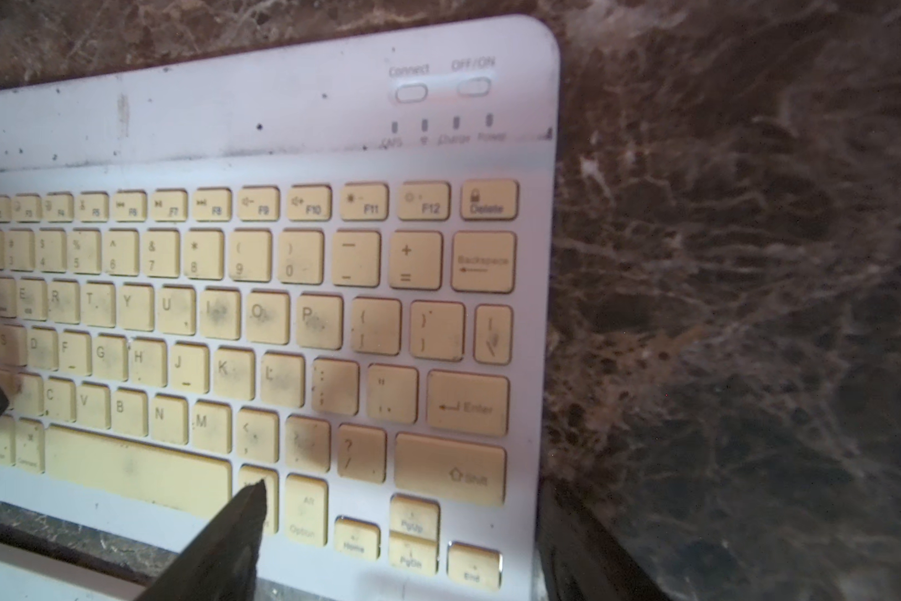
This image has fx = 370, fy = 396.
the Shift key @ column 442, row 468 horizontal offset from tool tip: 0.011 meters to the right.
the Shift key @ column 442, row 468 ahead of fingertips along the gripper's axis: 0.006 meters.
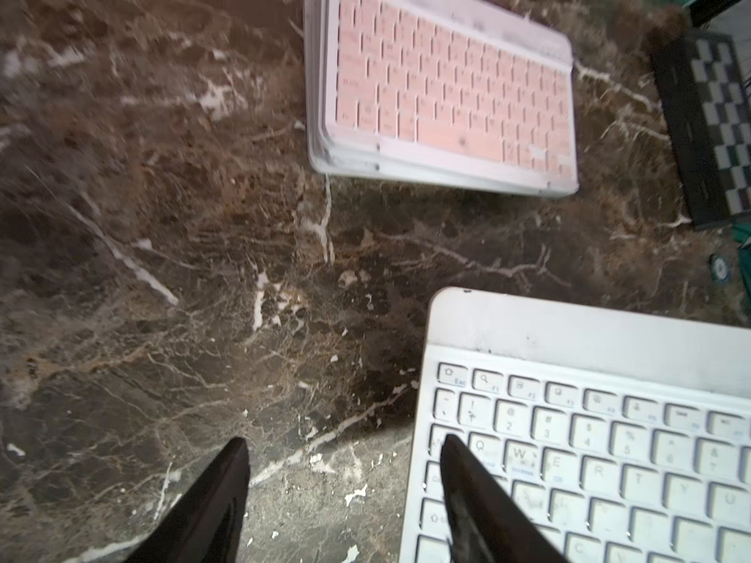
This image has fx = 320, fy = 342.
the pink keyboard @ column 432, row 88 horizontal offset from tool tip: 0.069 meters to the right.
the pink keyboard ahead of fingertips along the gripper's axis: 0.214 meters.
